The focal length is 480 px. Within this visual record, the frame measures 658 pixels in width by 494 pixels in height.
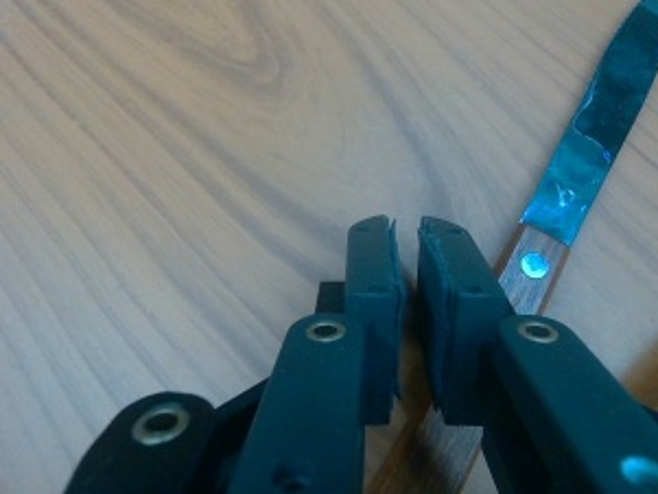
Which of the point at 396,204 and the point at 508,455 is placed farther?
the point at 396,204

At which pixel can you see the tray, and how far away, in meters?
(123, 149), 0.127 meters

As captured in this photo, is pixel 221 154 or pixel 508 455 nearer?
pixel 508 455

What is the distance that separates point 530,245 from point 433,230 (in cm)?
2.1

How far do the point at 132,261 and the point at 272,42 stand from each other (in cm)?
7.2

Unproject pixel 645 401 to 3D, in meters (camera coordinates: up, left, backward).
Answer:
(-0.031, -0.063, -0.089)

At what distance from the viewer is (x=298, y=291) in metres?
0.11

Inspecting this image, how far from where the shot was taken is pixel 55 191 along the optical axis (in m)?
0.12

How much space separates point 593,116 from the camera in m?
0.11

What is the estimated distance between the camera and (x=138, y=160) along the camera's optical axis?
0.13 m

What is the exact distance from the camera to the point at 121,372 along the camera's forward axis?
0.11 metres

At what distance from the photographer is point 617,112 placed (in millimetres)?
112

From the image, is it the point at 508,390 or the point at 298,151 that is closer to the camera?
the point at 508,390

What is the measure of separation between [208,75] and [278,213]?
47 millimetres

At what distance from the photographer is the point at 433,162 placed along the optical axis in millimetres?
122

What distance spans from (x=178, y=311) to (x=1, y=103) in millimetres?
79

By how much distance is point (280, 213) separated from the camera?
0.391 feet

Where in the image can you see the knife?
(604, 106)

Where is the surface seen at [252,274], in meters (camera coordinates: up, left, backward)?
(-0.006, 0.018, -0.114)
